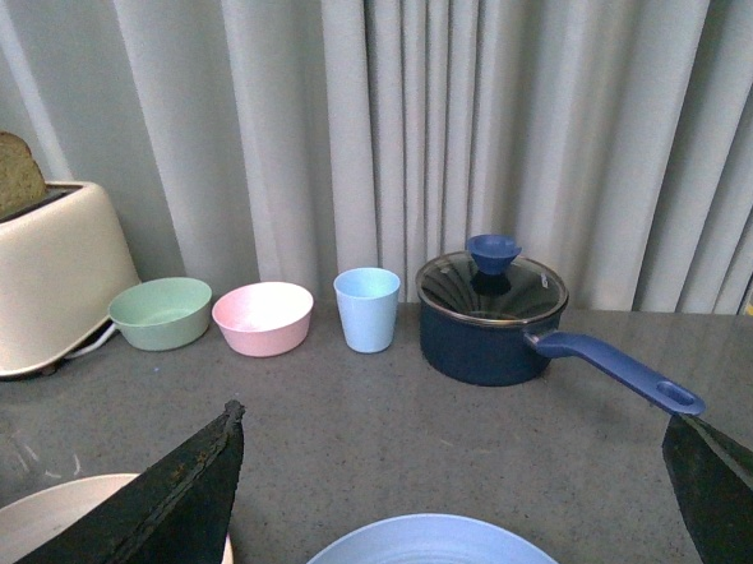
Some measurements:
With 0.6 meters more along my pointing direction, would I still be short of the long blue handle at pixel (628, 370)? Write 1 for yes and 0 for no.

0

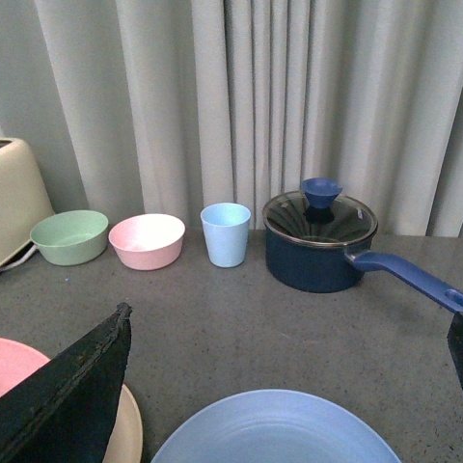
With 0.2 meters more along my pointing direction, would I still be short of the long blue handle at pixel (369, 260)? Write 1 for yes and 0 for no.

1

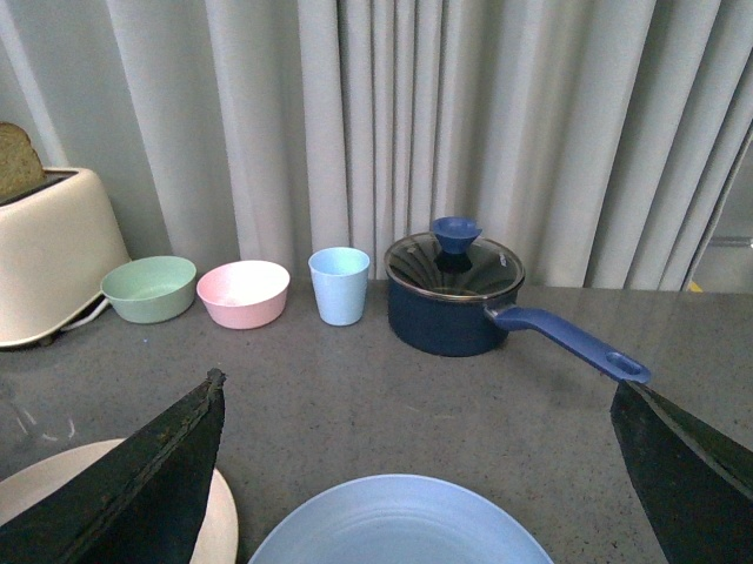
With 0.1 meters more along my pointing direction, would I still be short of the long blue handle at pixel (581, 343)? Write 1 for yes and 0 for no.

1

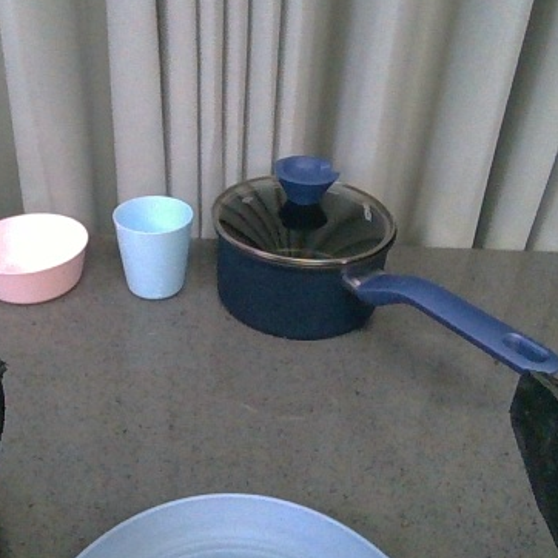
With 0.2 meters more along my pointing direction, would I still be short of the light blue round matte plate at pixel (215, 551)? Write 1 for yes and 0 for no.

0

